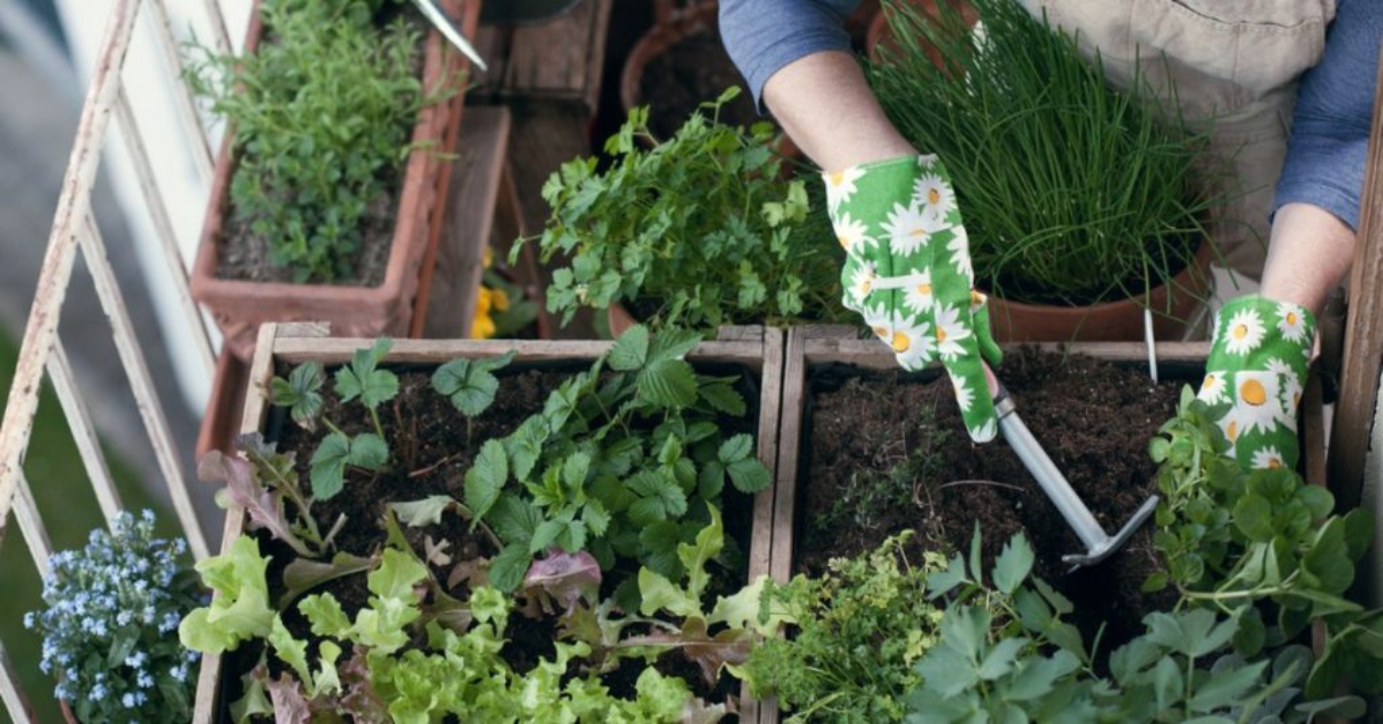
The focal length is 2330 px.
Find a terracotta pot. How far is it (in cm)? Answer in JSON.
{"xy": [1108, 314], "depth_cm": 174.0}
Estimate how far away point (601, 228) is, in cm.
174.7
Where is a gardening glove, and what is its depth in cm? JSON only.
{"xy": [916, 274], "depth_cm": 159.1}
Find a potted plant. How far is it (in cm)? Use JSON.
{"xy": [689, 230], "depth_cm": 176.9}
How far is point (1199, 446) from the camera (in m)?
1.507
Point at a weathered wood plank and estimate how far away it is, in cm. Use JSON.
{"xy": [467, 222], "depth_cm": 225.6}
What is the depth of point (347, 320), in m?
2.054
